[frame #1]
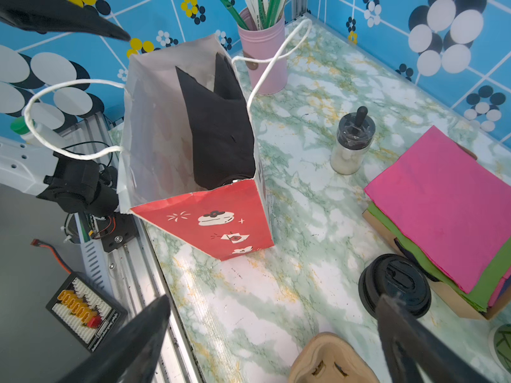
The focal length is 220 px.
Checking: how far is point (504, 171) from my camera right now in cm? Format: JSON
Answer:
{"estimate_cm": 38.4}
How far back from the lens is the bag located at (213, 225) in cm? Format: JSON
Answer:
{"estimate_cm": 25.5}
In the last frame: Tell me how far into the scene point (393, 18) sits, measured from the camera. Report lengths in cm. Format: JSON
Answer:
{"estimate_cm": 49.6}
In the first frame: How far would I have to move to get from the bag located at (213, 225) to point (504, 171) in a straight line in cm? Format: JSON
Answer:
{"estimate_cm": 56.1}
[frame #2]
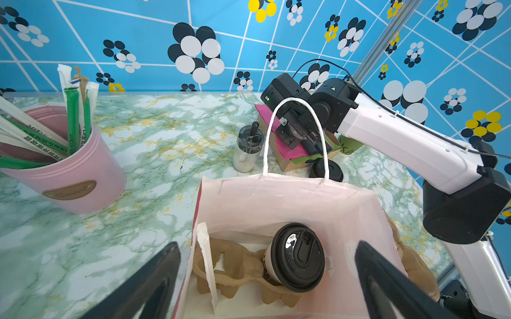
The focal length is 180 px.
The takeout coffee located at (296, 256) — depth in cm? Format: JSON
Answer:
{"estimate_cm": 26.7}
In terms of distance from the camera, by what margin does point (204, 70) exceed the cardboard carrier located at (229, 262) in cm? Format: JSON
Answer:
{"estimate_cm": 24.0}
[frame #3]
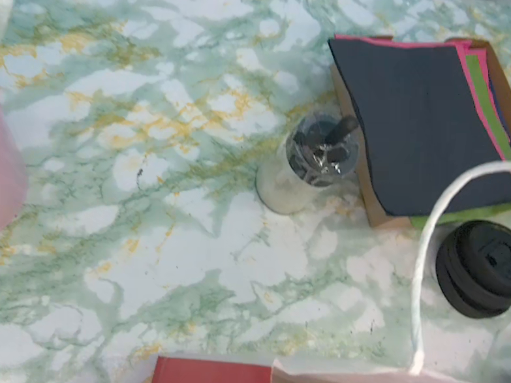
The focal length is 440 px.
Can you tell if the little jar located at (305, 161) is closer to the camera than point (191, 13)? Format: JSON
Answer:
{"estimate": true}
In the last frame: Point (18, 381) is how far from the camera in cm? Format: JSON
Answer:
{"estimate_cm": 35.6}
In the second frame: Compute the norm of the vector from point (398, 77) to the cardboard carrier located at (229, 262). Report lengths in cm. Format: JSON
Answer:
{"estimate_cm": 87.9}
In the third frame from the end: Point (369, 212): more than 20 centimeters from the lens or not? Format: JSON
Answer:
{"estimate": true}
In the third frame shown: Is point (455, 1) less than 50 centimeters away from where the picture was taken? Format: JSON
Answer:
{"estimate": false}
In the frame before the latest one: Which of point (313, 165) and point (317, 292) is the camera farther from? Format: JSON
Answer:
{"estimate": "point (313, 165)"}
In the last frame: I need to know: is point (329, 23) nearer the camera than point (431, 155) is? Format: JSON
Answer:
{"estimate": false}
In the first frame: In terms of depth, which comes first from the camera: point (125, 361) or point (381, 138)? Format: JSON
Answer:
{"estimate": "point (125, 361)"}
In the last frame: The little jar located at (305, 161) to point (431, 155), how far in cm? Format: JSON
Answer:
{"estimate_cm": 18.2}
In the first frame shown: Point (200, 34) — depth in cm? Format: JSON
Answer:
{"estimate_cm": 65.0}
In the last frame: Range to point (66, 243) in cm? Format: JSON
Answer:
{"estimate_cm": 40.2}
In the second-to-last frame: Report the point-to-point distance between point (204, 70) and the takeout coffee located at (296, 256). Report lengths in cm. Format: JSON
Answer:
{"estimate_cm": 56.0}
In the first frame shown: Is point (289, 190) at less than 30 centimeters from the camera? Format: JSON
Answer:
{"estimate": false}
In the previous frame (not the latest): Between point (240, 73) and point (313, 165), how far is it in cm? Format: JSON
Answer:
{"estimate_cm": 39.4}
